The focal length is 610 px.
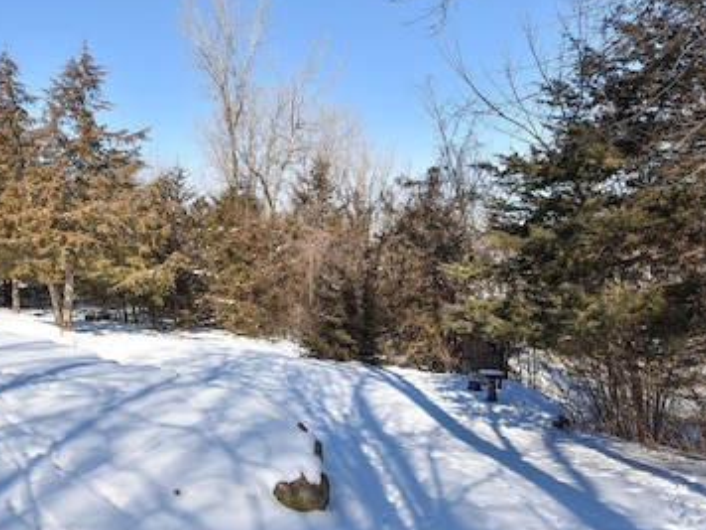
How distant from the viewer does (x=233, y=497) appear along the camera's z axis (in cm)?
400

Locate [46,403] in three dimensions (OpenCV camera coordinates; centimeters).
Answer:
(-274, 124, 528)

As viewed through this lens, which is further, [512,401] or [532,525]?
[512,401]

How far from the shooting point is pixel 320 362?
473 inches

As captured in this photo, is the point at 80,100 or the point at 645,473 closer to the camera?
the point at 645,473

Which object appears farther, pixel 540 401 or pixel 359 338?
pixel 359 338

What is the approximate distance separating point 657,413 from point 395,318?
21.9 feet

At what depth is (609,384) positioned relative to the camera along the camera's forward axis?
321 inches

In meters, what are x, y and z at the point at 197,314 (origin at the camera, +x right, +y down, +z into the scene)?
(-4.53, 1.43, 17.48)

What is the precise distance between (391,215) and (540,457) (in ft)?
30.5

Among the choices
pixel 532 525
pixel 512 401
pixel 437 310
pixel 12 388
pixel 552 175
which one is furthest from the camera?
pixel 437 310

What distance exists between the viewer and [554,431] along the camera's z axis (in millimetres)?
7985

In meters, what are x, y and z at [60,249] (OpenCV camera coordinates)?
(-6.83, -0.37, 13.70)

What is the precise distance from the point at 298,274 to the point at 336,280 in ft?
5.89

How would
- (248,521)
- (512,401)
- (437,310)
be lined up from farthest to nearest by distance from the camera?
(437,310) > (512,401) > (248,521)

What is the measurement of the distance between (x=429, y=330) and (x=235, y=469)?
9.48 meters

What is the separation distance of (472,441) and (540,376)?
5.75 m

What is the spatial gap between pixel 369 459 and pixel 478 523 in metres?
1.80

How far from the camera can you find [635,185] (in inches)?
282

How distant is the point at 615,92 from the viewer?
7.49 metres

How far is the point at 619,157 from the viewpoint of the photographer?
22.8 ft

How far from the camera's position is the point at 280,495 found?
4183 mm

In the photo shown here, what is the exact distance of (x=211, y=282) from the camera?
56.2 feet
